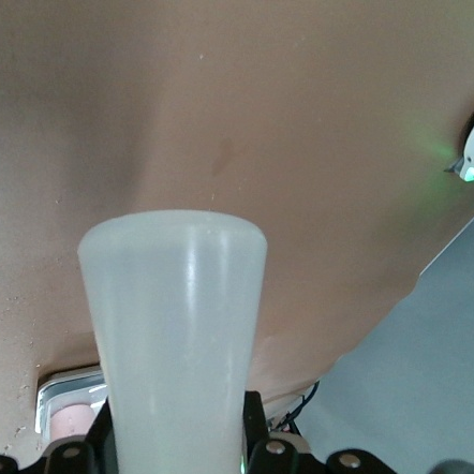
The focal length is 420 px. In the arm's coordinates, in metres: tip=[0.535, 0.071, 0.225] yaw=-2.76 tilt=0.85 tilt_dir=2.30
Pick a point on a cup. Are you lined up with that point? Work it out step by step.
Cup: pixel (172, 278)
Where the gripper would land if lowered vertically: (74, 109)
Gap right in the image ~ 0.004 m
Gap up in the image ~ 0.075 m (measured parallel to the ground, though from here the point appears below the landing spot)
Image right, in the arm's axes = (cos(yaw), sin(yaw)) = (cos(-2.76), sin(-2.76)) = (-0.928, -0.372)
Image up, in the arm's axes = (-sin(yaw), cos(yaw)) = (0.372, -0.928)
Move = gap right * image right + gap up * image up = 0.004 * (-0.928, -0.372) + 0.075 * (0.372, -0.928) = (0.024, -0.071) m
Target = tip + move = (0.535, 0.071) + (0.024, -0.071) = (0.559, 0.000) m
Length of the move = sqrt(0.024**2 + (-0.071)**2) = 0.075 m
Lined up (within 0.02 m)? 0.075 >= 0.02, so no
